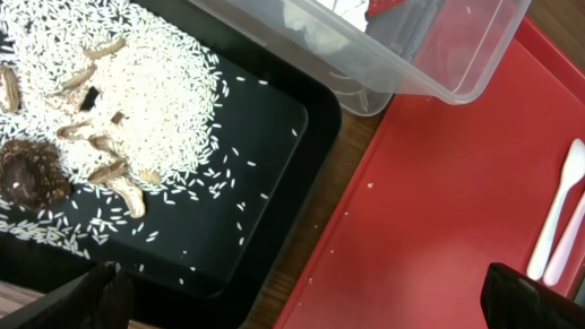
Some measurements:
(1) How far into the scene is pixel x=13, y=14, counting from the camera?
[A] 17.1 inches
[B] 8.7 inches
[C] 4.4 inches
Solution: B
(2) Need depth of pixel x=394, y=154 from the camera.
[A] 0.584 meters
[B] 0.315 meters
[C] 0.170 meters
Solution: B
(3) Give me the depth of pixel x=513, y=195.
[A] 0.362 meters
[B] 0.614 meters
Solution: A
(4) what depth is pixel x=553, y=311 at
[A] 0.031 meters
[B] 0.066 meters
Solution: B
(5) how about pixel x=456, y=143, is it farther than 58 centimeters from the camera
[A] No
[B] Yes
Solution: A
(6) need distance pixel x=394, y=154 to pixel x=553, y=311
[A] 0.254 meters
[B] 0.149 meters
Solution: A
